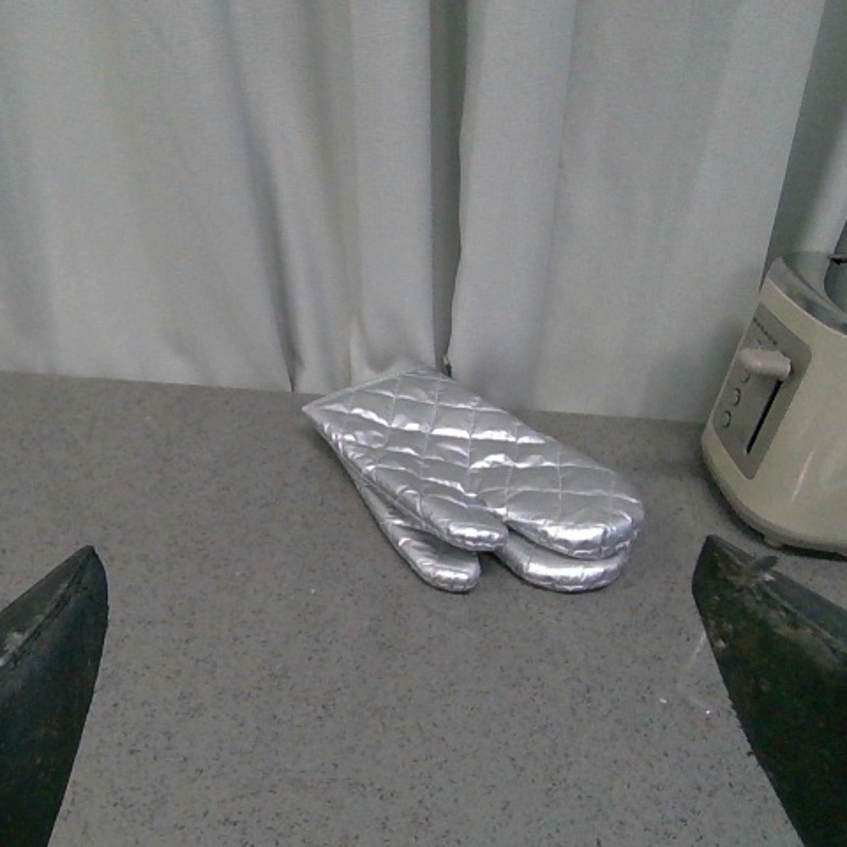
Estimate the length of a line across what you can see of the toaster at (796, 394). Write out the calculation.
Physical size ≈ 22.1 cm
Edge pixels: (796, 253), (796, 546)
Size in pixels = 546 − 253 = 293 px
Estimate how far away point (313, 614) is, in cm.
46.6
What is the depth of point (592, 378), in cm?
67.3
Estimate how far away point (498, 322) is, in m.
0.635
